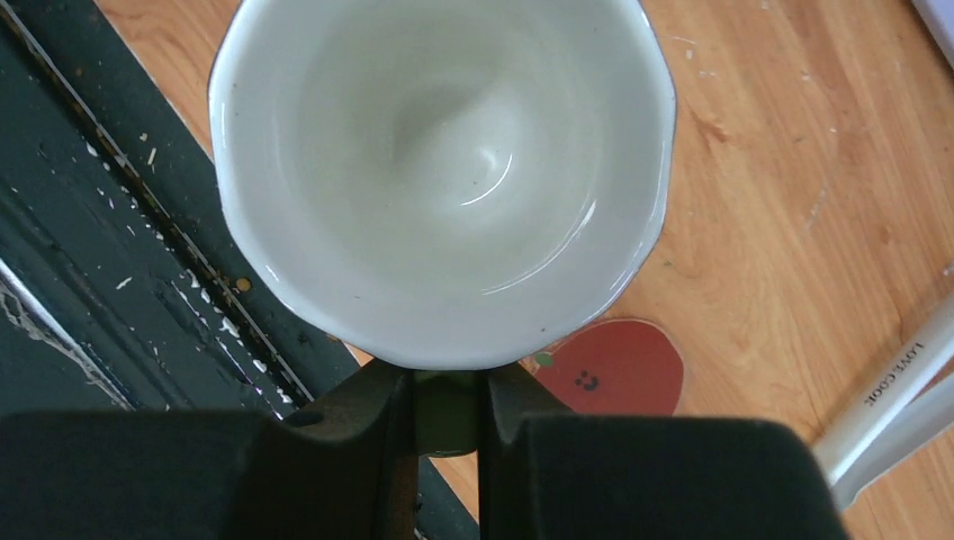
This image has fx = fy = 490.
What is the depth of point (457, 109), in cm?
11.0
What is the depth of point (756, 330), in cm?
25.1
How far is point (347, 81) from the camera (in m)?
0.093
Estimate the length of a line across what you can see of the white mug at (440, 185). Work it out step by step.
True size: about 8.1 cm
Opposite edges: (219, 185), (667, 185)
Apparent size = 667 - 219 = 448 px
